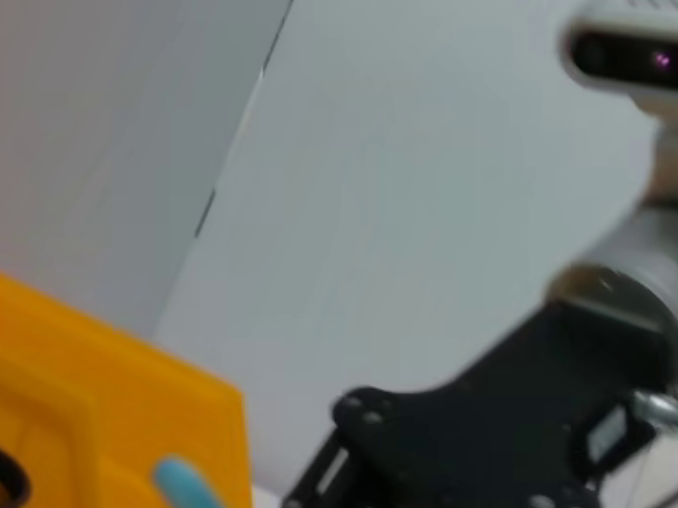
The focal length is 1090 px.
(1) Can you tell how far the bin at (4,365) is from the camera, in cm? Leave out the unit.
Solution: 42.7
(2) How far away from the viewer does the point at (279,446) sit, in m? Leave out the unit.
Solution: 0.876
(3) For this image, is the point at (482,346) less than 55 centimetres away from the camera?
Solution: No.
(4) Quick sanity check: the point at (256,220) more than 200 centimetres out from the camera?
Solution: No.
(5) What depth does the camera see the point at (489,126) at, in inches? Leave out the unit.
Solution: 33.6
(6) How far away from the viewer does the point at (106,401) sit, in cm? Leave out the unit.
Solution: 55.2
